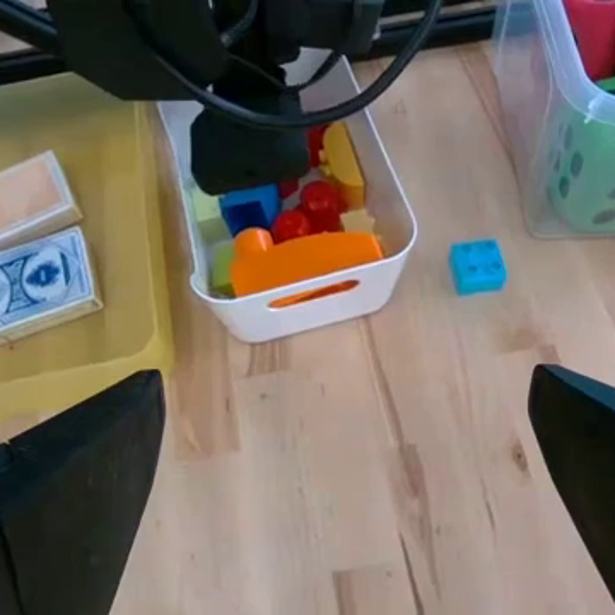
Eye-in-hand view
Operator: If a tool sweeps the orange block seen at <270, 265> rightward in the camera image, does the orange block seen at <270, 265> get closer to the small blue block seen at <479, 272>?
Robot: yes
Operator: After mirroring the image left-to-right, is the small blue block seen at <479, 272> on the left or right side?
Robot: left
